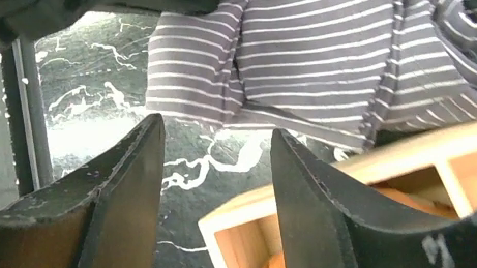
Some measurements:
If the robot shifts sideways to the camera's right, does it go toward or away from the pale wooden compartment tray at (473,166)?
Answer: toward
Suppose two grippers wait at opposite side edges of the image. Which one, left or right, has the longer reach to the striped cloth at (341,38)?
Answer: left
